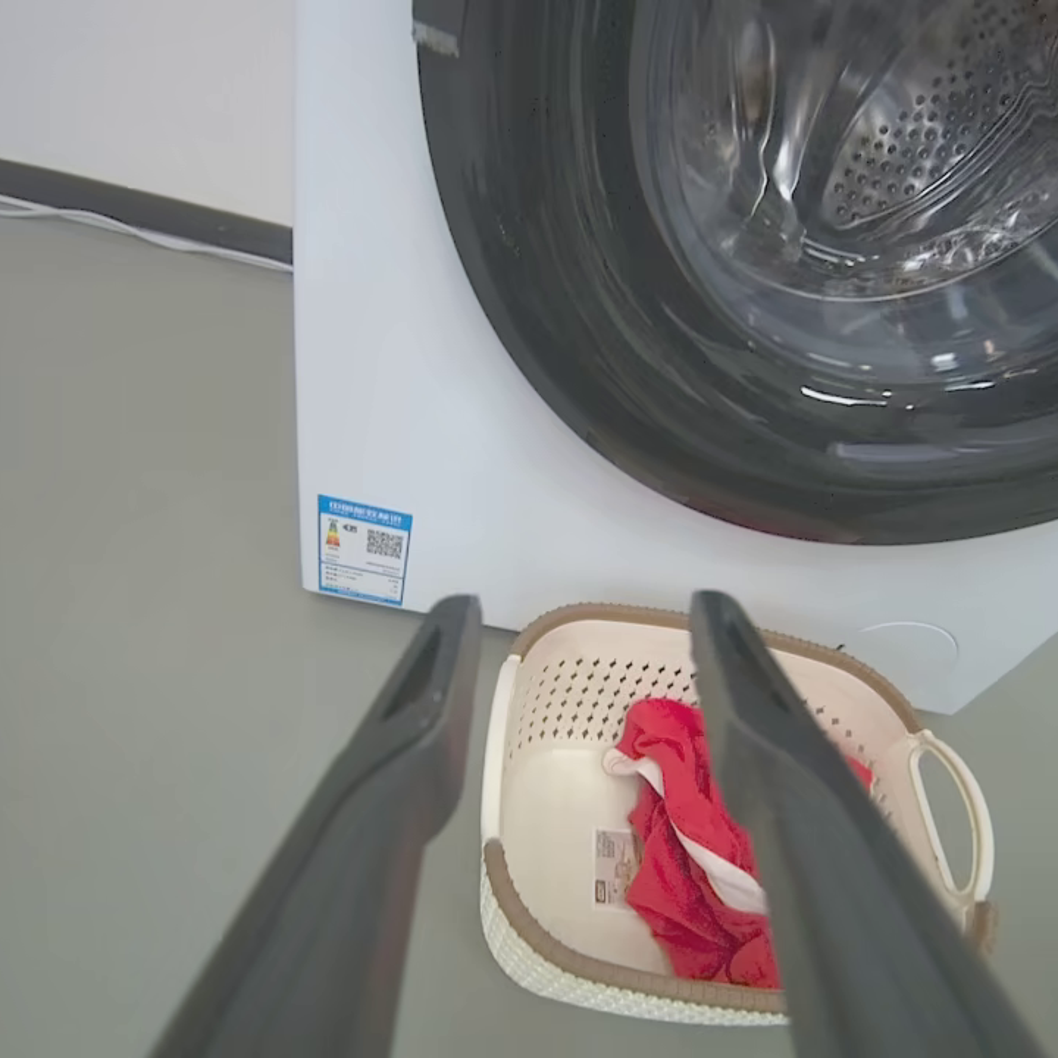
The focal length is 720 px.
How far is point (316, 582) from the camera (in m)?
0.608
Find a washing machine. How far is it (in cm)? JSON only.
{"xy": [829, 299], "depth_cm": 43.6}
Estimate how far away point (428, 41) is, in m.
0.323
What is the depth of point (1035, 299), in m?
0.426
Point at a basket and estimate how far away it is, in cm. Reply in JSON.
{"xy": [601, 656], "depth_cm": 53.3}
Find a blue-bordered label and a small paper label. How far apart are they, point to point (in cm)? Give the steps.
Blue-bordered label: pixel (366, 534), depth ≈ 56.5 cm
Small paper label: pixel (614, 850), depth ≈ 53.5 cm
Offset across the image ≈ 30.6 cm
Depth offset = 56.5 - 53.5 = 3.0 cm
Straight-line distance = √(offset across the image² + depth offset²) = √(30.6² + 3.0²) = 30.7 cm
